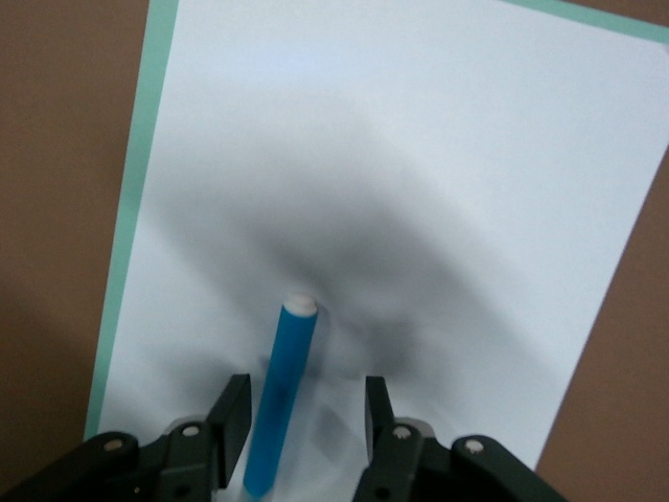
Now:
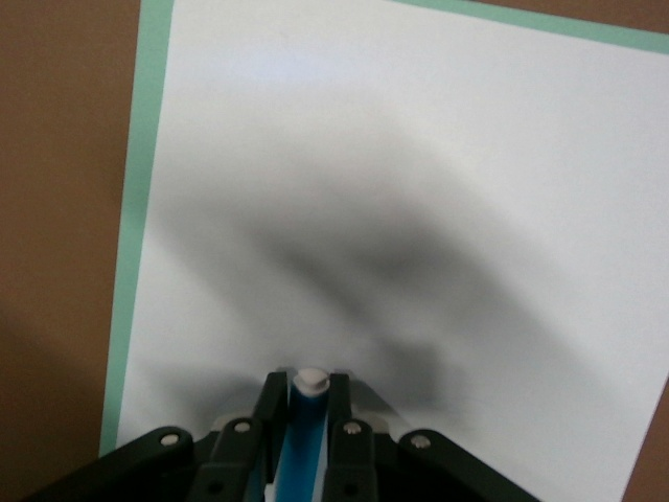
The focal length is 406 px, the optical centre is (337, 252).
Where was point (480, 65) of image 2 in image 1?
[453, 31]
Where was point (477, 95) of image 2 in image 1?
[449, 57]
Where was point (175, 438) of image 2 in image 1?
on the gripper
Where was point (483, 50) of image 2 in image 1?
[456, 18]
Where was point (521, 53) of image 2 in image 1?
[488, 23]
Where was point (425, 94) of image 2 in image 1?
[405, 54]
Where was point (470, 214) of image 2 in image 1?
[439, 162]
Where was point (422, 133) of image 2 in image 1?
[401, 88]
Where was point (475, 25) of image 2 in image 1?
out of view
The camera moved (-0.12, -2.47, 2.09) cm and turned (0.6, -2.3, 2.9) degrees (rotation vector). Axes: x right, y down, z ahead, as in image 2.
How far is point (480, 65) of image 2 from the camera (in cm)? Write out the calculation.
In image 1: (453, 31)
Lens distortion: small
Corrected for the turn = (453, 31) rotated by (-0.6, 2.3, -2.9) degrees = (459, 28)
Shift in y = 28 - 65 = -37 px
Pixels from centre = 28 - 252 = -224 px
Depth = (focal length * move down - pixels from centre * move ahead) / shift = (406 * (-2.47) - (-224) * 2.09) / (-37) = (-1002.82 - (-468.16)) / (-37) = -534.66 / (-37) = 14.5 cm
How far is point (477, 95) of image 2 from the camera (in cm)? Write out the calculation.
In image 1: (449, 57)
Lens distortion: small
Corrected for the turn = (449, 57) rotated by (-0.6, 2.3, -2.9) degrees = (456, 54)
Shift in y = 54 - 95 = -41 px
Pixels from centre = 54 - 252 = -198 px
Depth = (focal length * move down - pixels from centre * move ahead) / shift = (406 * (-2.47) - (-198) * 2.09) / (-41) = (-1002.82 - (-413.82)) / (-41) = -589 / (-41) = 14.4 cm
